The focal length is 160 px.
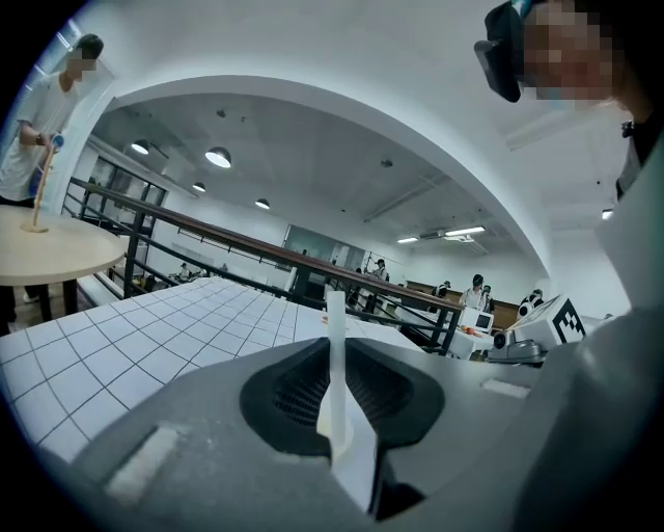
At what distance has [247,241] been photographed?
77.2 cm

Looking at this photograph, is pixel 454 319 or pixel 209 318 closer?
pixel 209 318

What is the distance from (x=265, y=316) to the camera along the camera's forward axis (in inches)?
19.19

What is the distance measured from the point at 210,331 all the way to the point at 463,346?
1.727m

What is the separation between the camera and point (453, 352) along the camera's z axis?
3.625 feet

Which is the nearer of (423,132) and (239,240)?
(239,240)

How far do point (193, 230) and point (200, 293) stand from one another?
53.7 cm

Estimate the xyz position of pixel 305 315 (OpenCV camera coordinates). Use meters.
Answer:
(-0.121, 0.221, 0.630)

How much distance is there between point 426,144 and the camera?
97.4 cm

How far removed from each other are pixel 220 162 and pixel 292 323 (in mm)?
3271

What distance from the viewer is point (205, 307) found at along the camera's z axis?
0.375 metres

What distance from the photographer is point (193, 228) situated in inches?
27.71

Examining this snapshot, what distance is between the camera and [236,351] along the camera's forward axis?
27.2 cm

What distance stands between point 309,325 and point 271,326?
6.05 inches

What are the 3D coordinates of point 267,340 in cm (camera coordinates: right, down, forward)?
(-17.4, 20.1, 36.2)

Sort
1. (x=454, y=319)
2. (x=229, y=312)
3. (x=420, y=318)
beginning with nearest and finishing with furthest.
(x=229, y=312)
(x=454, y=319)
(x=420, y=318)

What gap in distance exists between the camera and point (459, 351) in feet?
3.518

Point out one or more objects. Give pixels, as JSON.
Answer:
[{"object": "straw", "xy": [335, 343]}]
